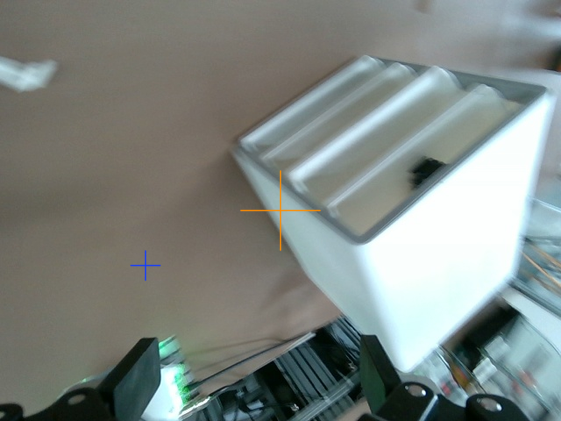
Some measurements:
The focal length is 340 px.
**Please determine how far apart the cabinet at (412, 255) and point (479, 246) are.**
14.4 cm

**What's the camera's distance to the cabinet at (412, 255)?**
34.4 cm

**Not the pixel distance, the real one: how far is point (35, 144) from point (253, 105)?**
27.6 cm

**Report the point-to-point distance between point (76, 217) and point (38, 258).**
7.3 cm

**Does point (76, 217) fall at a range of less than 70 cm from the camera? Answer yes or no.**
Yes

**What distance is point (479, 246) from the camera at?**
42.7 cm

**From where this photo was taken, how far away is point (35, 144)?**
38.3 cm

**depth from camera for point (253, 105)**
49.8 cm

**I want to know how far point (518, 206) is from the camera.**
43.5 cm

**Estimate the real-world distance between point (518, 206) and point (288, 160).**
30.4 cm

